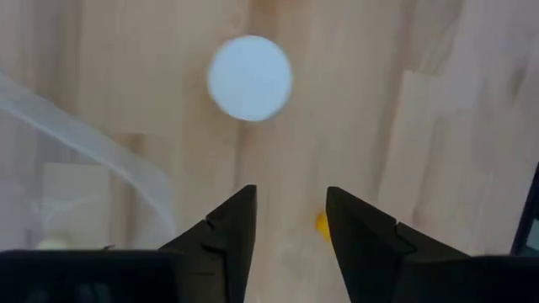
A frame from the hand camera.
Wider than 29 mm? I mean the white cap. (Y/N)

Y

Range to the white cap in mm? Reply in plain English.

Looking through the camera, the white cap is about 149 mm away.

